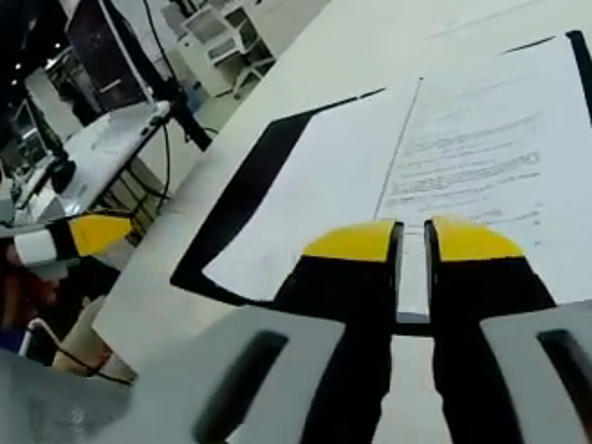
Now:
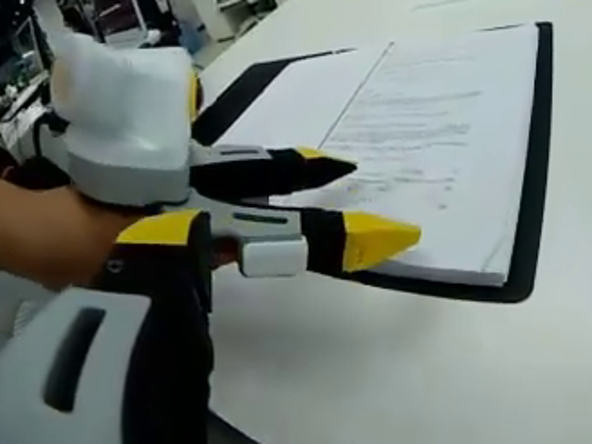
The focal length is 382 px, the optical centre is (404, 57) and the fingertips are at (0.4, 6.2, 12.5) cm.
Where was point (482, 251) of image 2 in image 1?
out of view
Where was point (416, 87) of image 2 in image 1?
[465, 122]
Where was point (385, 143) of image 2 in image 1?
[452, 188]
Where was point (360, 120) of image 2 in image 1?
[415, 167]
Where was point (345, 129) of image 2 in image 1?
[402, 179]
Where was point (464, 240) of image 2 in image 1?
[572, 272]
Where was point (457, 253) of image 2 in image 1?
[570, 286]
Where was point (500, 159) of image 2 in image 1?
[580, 182]
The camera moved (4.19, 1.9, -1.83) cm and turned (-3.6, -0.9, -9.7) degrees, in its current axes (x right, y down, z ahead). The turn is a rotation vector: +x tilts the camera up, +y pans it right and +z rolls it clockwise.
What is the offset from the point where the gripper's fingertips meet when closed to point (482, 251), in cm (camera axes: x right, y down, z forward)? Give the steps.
Match in image 1: out of view, so can't triangulate
Depth ≈ 19.6 cm
Right of the camera ≈ 4.5 cm
Down from the camera ≈ 11.1 cm
From the fingertips = (right, down, depth) - fingertips = (4.5, 11.1, 19.6) - (0.4, 6.2, 12.5) = (4.1, 4.9, 7.1) cm
Between the fingers? no
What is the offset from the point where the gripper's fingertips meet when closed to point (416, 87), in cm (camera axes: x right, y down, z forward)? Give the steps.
Match in image 1: (465, 122)
Lens distortion: small
Corrected for the turn = (465, 122) rotated by (3.6, 0.9, 9.7) degrees = (461, 108)
Shift in x = 461 - 416 = 45 px
Pixels from centre = 461 - 404 = 57 px
Depth = (focal length × move right - pixels from centre × move ahead) / shift = (382 × 4.19 - 57 × (-1.83)) / 45 = (1600.58 - (-104.31)) / 45 = 1704.89 / 45 = 37.9 cm
Right of the camera = (x - centre x) × depth / focal length = (416 - 404) × 37.9 / 382 = 1.2 cm
Down from the camera = (y - centre y) × depth / focal length = (87 - 57) × 37.9 / 382 = 3.0 cm
From the fingertips = (right, down, depth) - fingertips = (1.2, 3.0, 37.9) - (0.4, 6.2, 12.5) = (0.8, -3.2, 25.4) cm
Between the fingers? no
